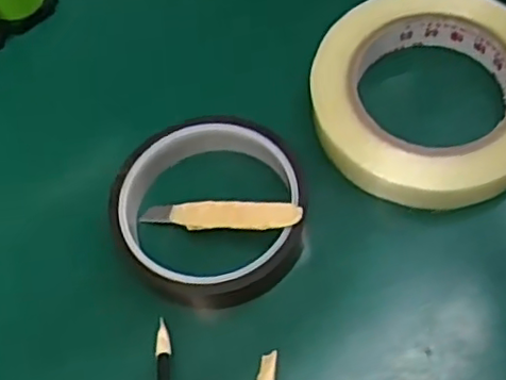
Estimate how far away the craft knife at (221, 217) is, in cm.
32.4
